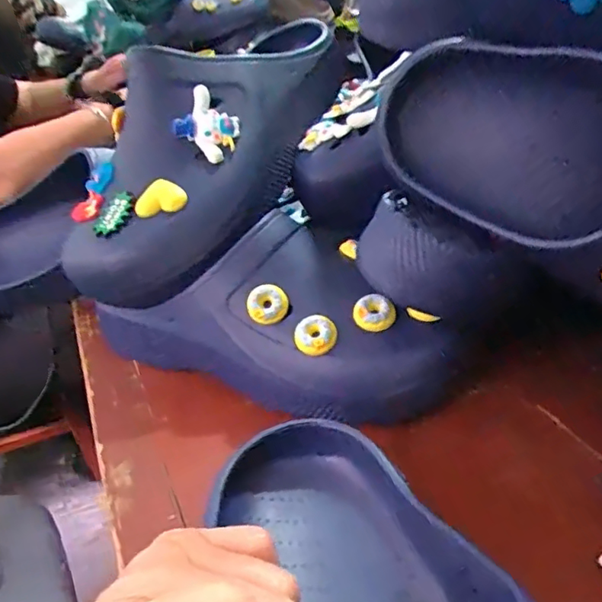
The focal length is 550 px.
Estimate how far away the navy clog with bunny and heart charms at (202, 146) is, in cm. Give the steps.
Opposite edges: (329, 28), (82, 294)
Actual size ≈ 25.8 cm
Size in pixels = √((329 − 82)² + (294 − 28)²) = 363 px
Distance from the camera = focal length × actual size ÷ size in pixels = 550 × 25.8 ÷ 363 = 39.1 cm
